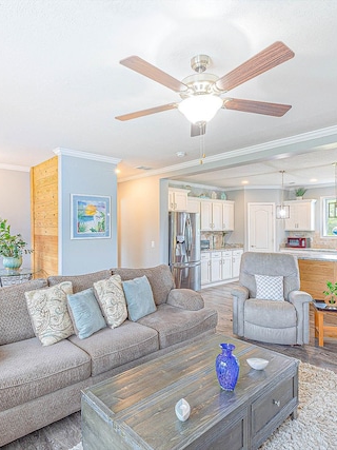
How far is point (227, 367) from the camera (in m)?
1.73
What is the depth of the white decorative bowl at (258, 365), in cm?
196.3
